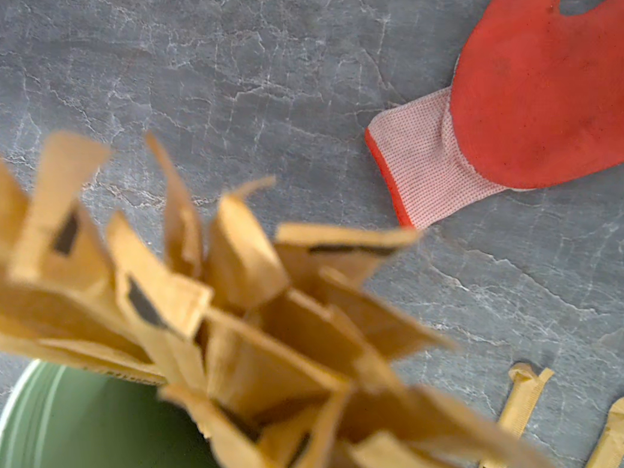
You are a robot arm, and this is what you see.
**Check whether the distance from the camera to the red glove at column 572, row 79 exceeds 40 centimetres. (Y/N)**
N.

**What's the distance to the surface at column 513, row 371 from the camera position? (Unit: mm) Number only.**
240

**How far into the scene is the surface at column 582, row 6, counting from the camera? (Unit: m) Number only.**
0.259

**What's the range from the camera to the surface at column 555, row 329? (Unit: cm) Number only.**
24.4

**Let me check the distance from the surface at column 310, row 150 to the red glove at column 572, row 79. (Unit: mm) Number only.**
139

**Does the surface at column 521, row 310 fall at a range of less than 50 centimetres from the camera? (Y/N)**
Y.

